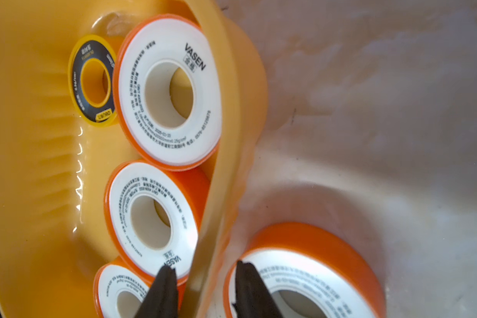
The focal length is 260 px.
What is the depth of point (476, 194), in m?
0.097
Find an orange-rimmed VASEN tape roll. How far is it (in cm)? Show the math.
Location: (146, 213)
Opposite edges: (143, 280), (160, 168)
Size in the image = √((160 − 143)² + (280 − 168)²) = 113 px
Actual size ≈ 7.1 cm
Depth = focal length × actual size / size in the image = 260 × 7.1 / 113 = 16.3 cm
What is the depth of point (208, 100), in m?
0.121
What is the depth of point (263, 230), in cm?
14.1
